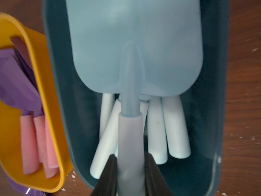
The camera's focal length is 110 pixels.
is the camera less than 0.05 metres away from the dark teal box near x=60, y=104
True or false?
False.
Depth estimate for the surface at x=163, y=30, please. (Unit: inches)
About 3.2 inches.
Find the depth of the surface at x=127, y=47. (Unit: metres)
About 0.082 metres.
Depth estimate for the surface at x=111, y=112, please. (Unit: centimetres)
About 14.8 centimetres.
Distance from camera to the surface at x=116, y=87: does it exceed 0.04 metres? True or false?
True.
